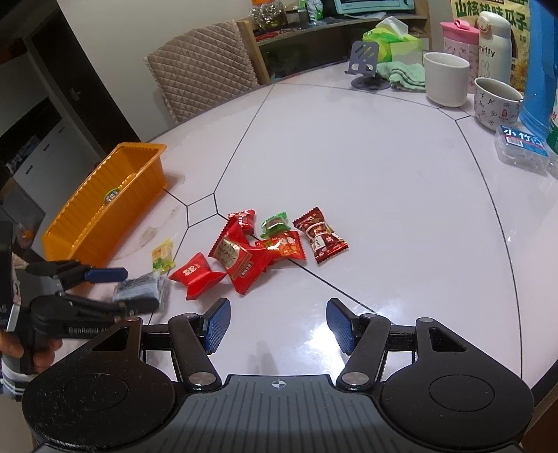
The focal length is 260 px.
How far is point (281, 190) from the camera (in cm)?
32.4
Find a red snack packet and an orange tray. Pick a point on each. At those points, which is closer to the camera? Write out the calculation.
Red snack packet: pixel (326, 243), depth ≈ 24.6 cm
Orange tray: pixel (78, 225), depth ≈ 42.4 cm
Depths: 24.6 < 42.4
Closer to the camera: red snack packet
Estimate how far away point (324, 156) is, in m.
0.341
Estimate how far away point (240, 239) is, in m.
0.264
